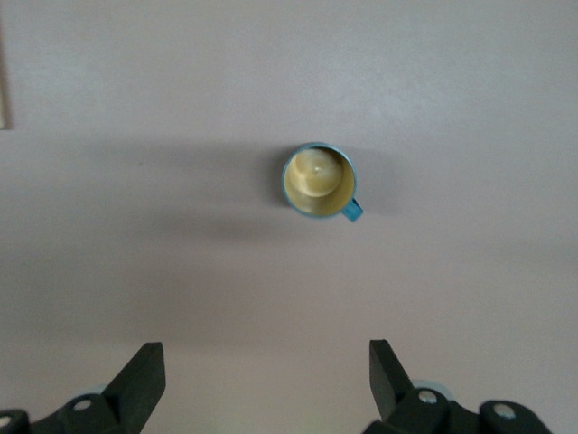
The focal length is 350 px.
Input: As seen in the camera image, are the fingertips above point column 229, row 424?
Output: Yes.
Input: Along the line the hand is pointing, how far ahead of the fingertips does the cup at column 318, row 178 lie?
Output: 32.3 cm along the approach axis.
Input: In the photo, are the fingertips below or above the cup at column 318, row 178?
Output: The fingertips appear below the cup at column 318, row 178 in the photo.
